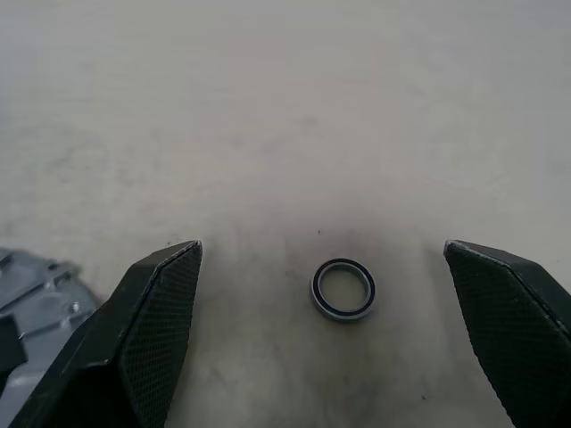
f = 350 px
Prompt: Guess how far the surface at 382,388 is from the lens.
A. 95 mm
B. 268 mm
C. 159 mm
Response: A.

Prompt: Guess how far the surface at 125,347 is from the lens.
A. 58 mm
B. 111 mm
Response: A.

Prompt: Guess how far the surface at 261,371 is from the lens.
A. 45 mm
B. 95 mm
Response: B.

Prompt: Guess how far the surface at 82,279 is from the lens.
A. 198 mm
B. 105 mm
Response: B.

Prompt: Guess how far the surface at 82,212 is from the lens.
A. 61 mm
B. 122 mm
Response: B.

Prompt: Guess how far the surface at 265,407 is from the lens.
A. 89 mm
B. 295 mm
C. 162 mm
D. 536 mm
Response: A.

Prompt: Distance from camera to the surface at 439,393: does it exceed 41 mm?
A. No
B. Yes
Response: B.

